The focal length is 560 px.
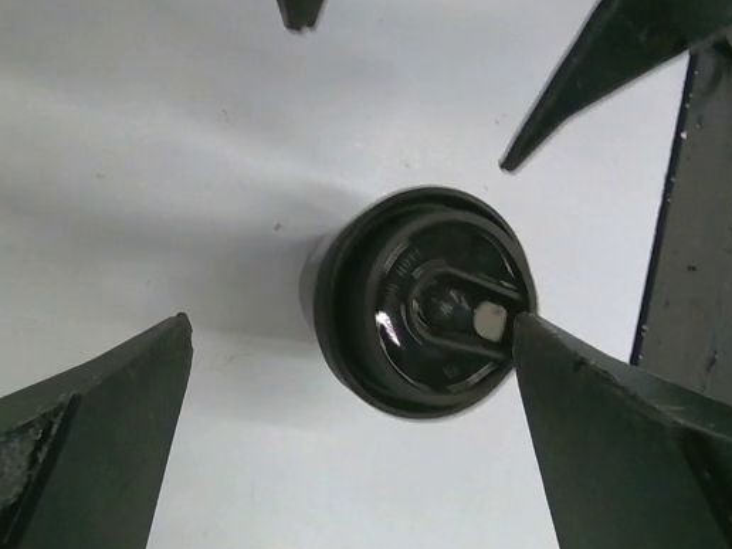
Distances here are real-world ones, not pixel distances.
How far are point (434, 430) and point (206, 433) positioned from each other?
0.417 feet

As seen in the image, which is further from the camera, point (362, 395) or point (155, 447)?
point (362, 395)

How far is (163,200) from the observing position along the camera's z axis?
26.3 centimetres

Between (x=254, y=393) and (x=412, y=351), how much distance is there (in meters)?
0.120

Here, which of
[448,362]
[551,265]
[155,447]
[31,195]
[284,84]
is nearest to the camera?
[155,447]

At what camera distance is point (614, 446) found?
0.304ft

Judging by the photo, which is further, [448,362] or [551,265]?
[551,265]

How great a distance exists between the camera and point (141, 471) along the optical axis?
115 millimetres

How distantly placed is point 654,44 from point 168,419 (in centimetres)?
13.7

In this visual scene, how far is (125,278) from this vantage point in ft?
0.848

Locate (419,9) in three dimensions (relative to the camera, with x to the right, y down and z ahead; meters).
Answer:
(0.029, -0.147, 0.303)

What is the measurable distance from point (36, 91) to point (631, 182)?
343 mm

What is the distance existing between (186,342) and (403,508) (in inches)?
8.45

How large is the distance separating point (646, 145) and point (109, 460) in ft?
1.212

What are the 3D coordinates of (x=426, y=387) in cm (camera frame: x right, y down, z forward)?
(2.1, 4.0, 19.9)

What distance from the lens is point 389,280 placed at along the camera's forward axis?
0.187 metres

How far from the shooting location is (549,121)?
15.1cm

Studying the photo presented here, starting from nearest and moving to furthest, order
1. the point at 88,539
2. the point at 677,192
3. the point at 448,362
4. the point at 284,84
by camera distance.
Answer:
the point at 88,539 → the point at 448,362 → the point at 284,84 → the point at 677,192

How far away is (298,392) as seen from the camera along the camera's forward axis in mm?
290

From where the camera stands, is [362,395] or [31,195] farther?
[31,195]

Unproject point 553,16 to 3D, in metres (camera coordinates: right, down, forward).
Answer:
(0.114, -0.157, 0.334)

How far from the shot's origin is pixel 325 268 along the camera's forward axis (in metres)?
0.199

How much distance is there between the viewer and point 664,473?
0.256 feet
